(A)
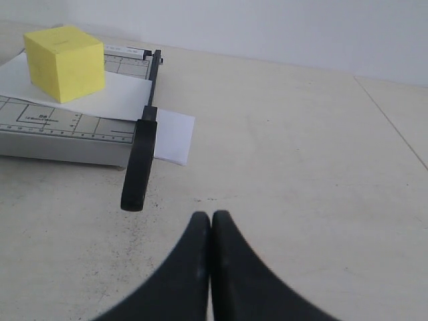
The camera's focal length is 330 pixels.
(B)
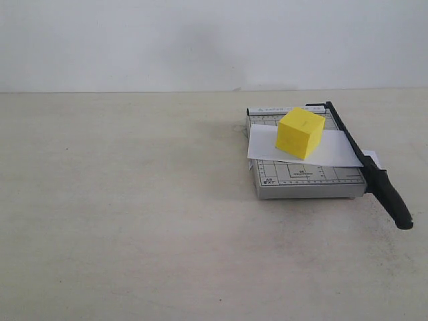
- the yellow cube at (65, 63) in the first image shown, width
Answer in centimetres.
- roughly 8.5 centimeters
